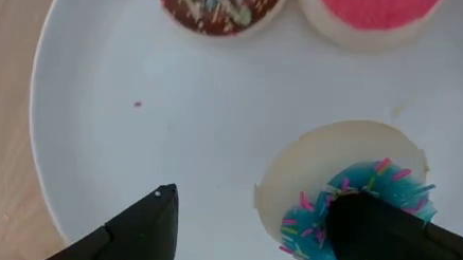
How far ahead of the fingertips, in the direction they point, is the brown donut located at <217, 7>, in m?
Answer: 0.028 m more.
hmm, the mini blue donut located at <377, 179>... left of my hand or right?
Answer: Going by the photo, right.
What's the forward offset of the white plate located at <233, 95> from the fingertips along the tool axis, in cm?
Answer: Roughly 4.0 cm ahead of the tips.
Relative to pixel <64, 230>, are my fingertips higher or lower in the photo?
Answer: In the photo, the fingertips appear higher than pixel <64, 230>.
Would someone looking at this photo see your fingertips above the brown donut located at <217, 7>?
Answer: No.
